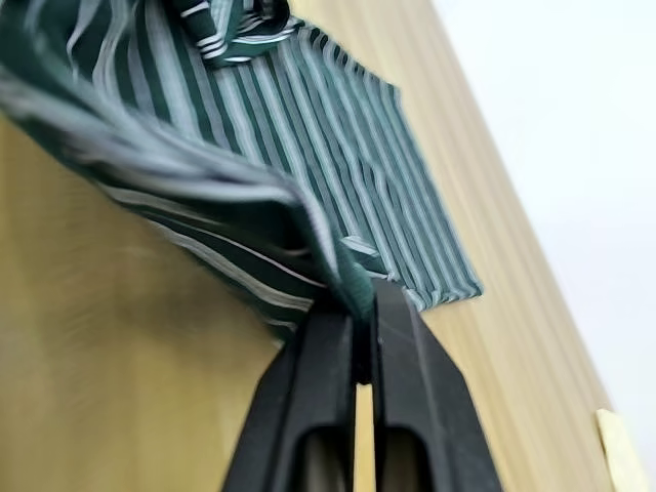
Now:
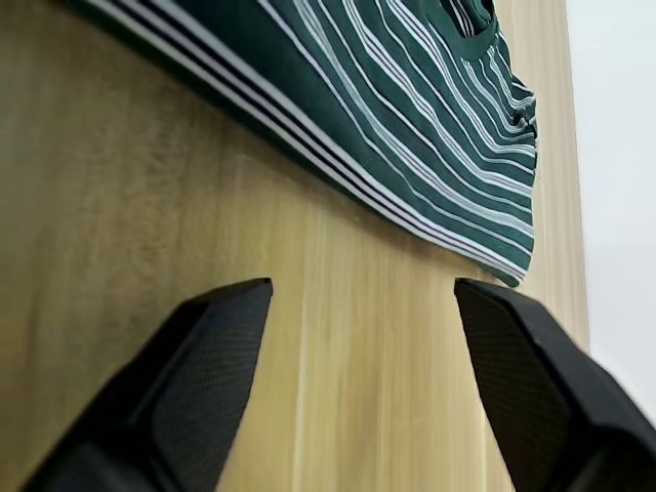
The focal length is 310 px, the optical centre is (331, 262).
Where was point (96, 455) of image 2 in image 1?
on the gripper
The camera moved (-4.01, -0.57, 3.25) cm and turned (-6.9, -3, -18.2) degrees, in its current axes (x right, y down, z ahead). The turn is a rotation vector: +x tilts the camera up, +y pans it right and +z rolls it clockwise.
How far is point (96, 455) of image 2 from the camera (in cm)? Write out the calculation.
In image 1: it moves with the camera, so can't triangulate
Estimated depth ~ 4.7 cm
